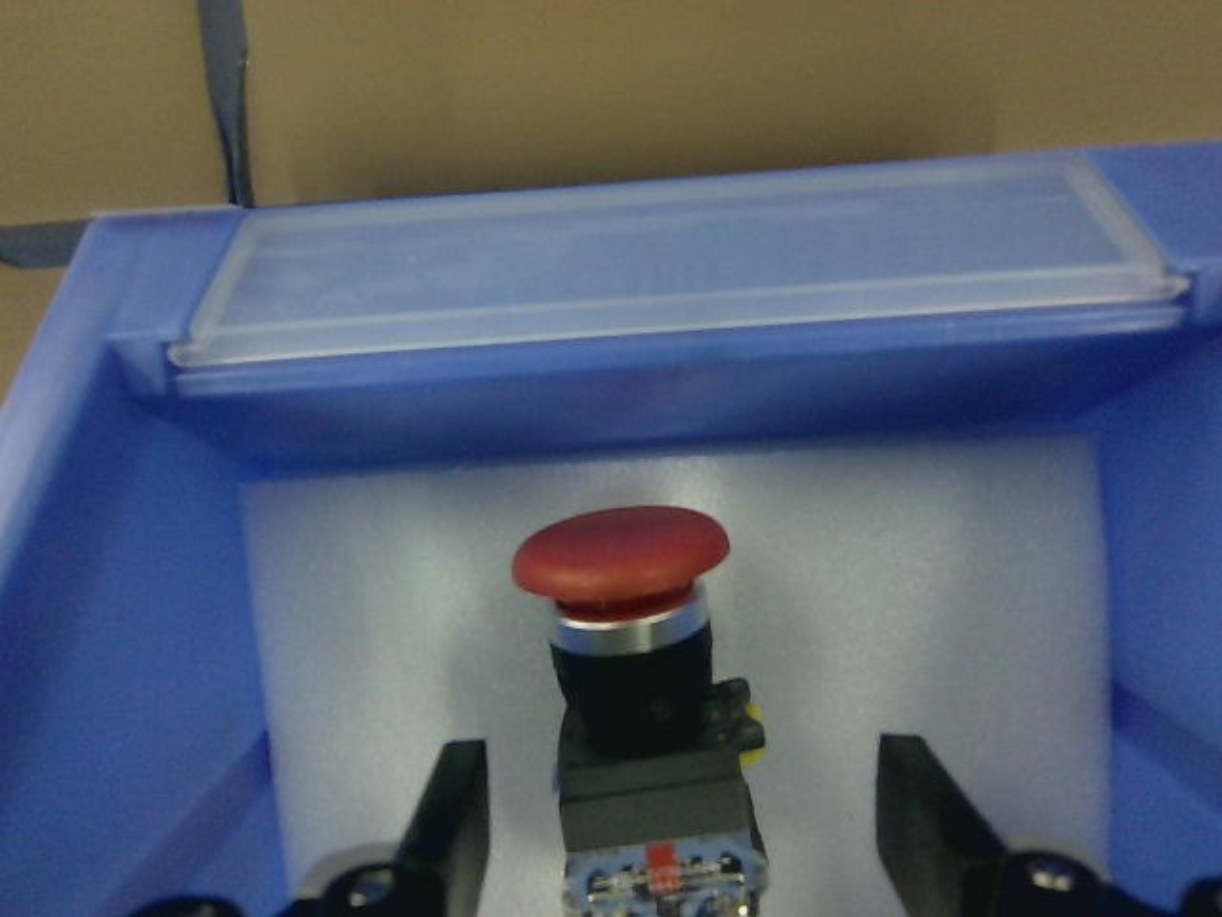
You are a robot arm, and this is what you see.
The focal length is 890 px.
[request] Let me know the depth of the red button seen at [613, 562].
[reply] 150 millimeters
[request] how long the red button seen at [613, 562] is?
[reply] 36 millimeters
